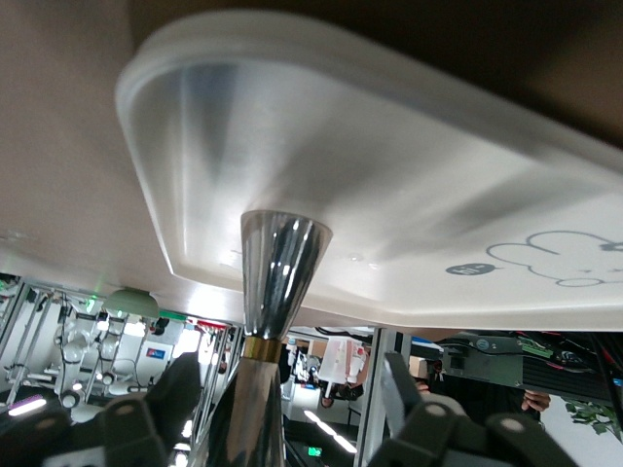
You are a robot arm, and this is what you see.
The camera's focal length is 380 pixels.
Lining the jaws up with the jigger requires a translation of 0.2 cm left and 6.0 cm up.
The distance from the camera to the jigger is 15.1 cm.
